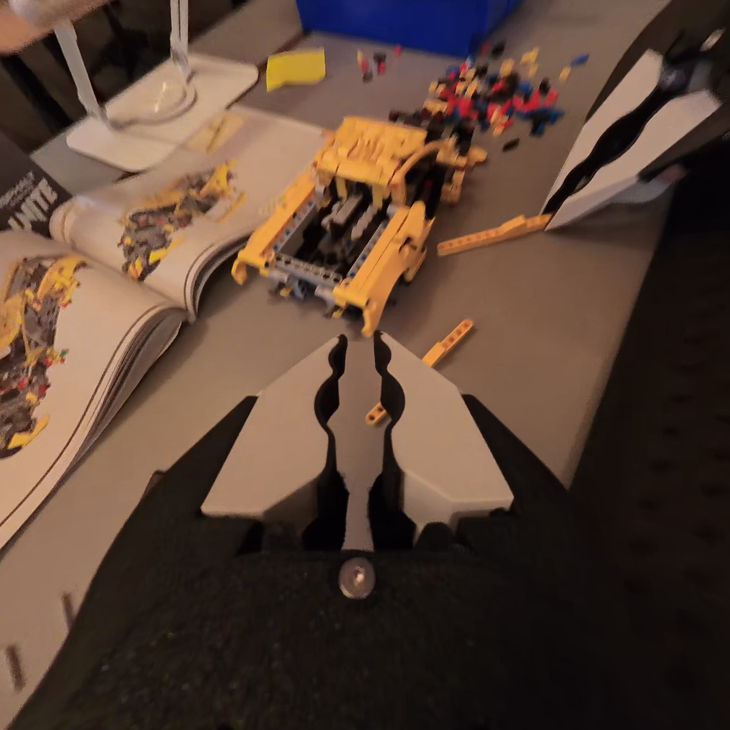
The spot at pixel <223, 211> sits 29.0 cm from the camera.
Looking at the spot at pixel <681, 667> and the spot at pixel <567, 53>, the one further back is the spot at pixel <567, 53>.
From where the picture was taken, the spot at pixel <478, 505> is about 6.5 cm away.
